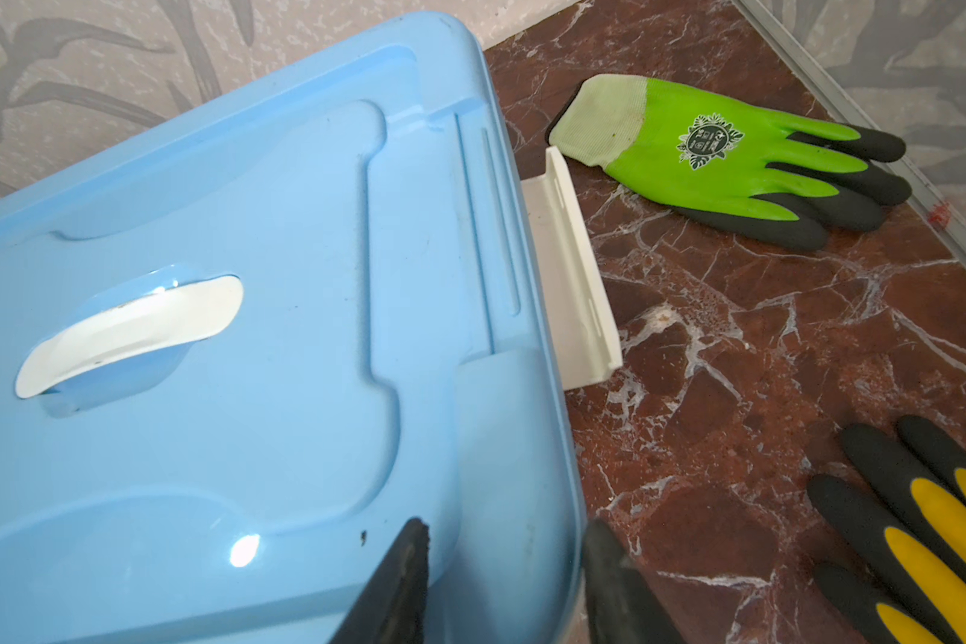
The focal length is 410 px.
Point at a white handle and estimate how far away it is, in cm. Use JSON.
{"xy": [188, 313], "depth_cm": 16.1}
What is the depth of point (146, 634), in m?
0.12
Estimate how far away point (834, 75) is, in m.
0.37
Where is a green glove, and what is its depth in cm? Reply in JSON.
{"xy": [766, 173], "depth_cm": 28.5}
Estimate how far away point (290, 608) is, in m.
0.11
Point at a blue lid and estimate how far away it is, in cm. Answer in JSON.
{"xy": [244, 346], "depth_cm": 14.6}
